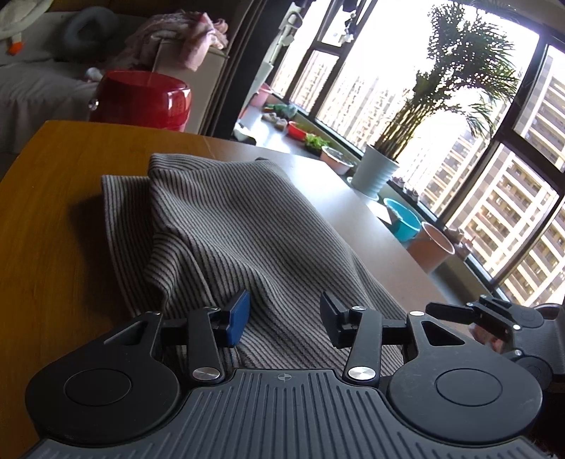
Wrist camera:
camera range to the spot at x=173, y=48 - 24.5 in.
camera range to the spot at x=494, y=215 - 60.9 in.
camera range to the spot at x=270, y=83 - 144.7 in.
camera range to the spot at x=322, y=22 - 105.5 in.
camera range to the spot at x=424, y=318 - 3.5 in.
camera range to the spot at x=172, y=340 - 3.6 in.
